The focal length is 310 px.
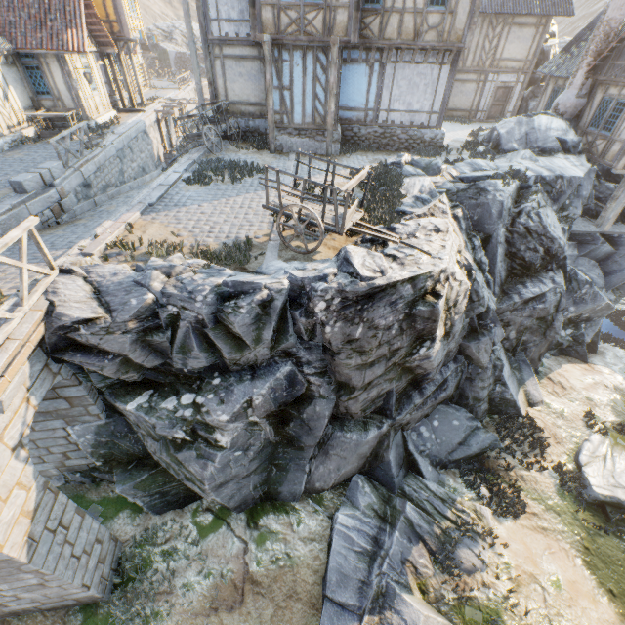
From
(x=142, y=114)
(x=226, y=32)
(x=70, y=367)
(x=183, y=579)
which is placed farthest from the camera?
(x=142, y=114)

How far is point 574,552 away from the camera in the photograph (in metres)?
9.61

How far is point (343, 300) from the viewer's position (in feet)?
20.6

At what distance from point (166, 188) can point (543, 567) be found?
16188 millimetres

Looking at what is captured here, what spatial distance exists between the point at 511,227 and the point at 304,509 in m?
11.9

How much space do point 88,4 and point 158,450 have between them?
889 inches

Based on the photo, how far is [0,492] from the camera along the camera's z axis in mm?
4656

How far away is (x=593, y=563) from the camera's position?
9.47 meters

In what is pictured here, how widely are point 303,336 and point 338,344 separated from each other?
2.56ft

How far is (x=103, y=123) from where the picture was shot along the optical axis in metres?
18.1

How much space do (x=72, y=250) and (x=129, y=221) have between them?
1.65 m

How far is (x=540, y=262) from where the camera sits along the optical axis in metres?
12.8

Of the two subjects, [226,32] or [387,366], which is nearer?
[387,366]

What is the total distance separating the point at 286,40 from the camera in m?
12.2

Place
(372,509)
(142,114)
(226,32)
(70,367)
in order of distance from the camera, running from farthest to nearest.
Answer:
1. (142,114)
2. (226,32)
3. (372,509)
4. (70,367)

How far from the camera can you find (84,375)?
6.70 meters

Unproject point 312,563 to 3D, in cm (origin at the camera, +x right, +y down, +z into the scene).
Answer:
(1, 664, 825)

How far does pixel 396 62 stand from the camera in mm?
13562

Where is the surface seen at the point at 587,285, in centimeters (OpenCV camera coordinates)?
(1243, -121, 1413)

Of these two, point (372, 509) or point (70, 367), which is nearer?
point (70, 367)

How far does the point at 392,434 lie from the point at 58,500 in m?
7.95

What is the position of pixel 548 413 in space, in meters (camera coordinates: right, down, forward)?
(9.85, 4.22, 13.05)

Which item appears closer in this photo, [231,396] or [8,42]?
[231,396]
